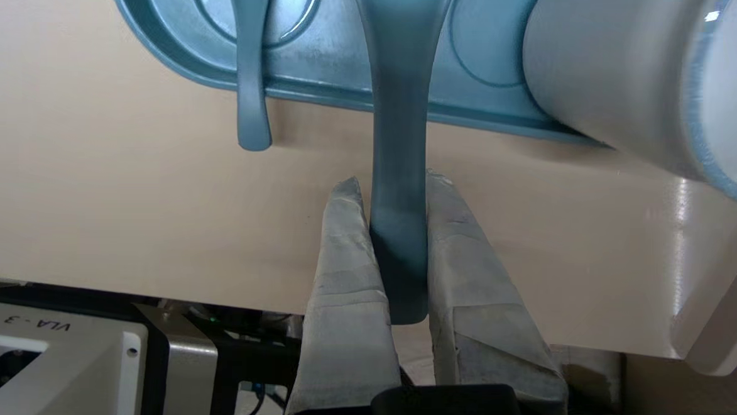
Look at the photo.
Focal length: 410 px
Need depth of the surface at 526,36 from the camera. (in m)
0.237 meters
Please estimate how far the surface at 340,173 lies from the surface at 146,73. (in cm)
14.5 centimeters
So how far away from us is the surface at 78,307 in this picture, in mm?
419 millimeters
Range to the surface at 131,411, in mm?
420 millimeters
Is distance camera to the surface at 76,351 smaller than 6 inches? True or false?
false
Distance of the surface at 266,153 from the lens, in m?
0.289 meters
